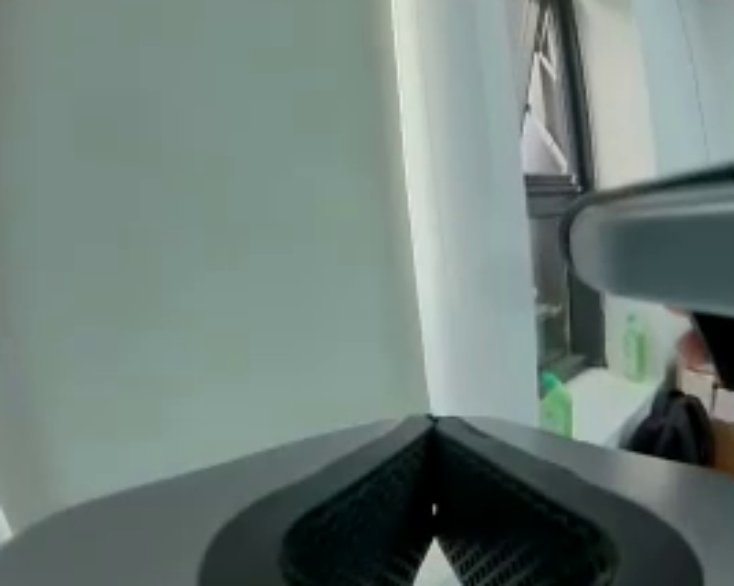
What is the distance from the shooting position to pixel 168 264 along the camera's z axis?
540 millimetres

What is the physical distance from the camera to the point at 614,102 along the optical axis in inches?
40.57

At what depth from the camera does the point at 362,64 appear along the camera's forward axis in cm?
65.5

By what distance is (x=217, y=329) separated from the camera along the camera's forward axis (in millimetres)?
585

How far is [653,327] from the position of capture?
3.488 ft

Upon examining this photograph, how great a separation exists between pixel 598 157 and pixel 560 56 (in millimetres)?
358

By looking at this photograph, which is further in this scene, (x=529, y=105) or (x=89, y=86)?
(x=529, y=105)

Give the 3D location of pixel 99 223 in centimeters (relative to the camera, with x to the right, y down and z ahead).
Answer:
(-33.9, -7.8, 48.5)

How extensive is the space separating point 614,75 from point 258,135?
1.092 metres

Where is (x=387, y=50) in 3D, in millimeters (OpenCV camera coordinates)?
(28, -440, 673)

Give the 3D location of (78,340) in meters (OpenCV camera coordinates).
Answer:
(-0.357, 0.068, 0.478)

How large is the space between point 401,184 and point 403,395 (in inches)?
15.41

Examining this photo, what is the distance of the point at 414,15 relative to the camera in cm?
64.0

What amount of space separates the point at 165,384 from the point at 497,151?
596 millimetres

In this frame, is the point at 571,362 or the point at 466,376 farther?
the point at 571,362

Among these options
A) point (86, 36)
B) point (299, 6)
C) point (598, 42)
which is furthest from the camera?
point (598, 42)

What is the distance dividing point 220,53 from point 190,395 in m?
0.486

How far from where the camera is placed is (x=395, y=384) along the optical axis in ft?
2.507

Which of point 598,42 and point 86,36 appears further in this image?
point 598,42

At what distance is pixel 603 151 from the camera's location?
110.9 cm

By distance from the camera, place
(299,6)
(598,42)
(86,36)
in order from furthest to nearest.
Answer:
(598,42) > (299,6) > (86,36)

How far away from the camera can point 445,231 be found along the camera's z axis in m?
0.716

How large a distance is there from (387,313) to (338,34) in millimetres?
498
